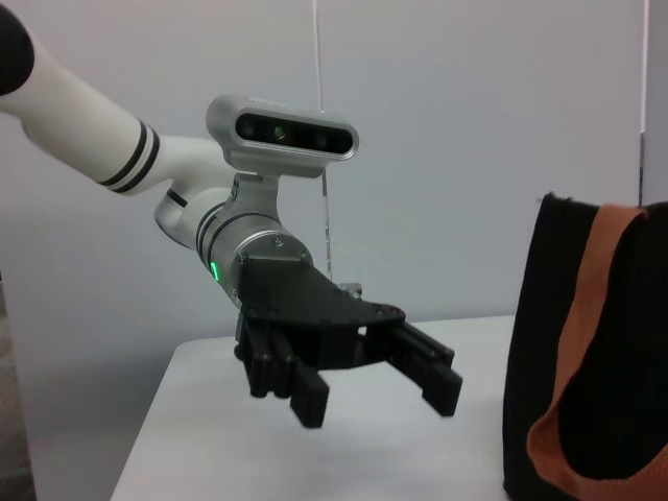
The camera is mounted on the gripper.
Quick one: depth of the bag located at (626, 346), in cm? 34.1 cm
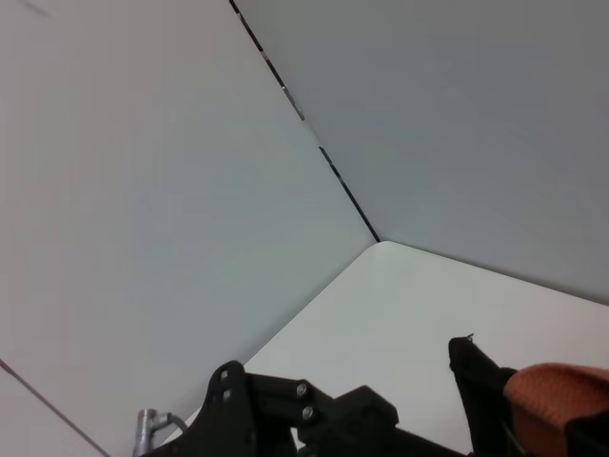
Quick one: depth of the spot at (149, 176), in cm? 60.2 cm
